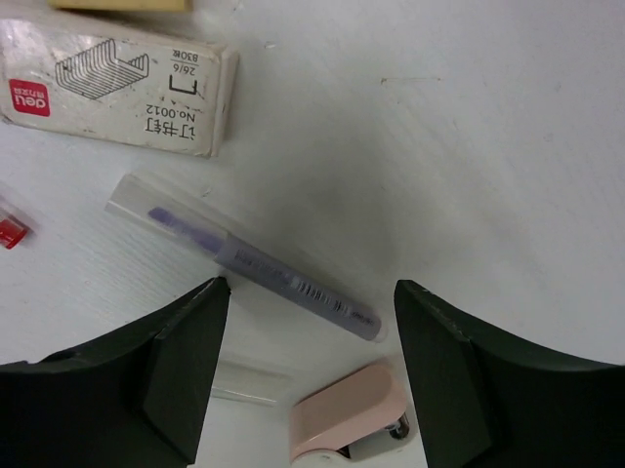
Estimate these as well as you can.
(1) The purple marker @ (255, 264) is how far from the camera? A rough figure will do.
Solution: 14 centimetres.
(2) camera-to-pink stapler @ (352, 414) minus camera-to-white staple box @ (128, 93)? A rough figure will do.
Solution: 7 centimetres.
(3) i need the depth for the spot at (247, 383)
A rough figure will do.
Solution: 18 centimetres.
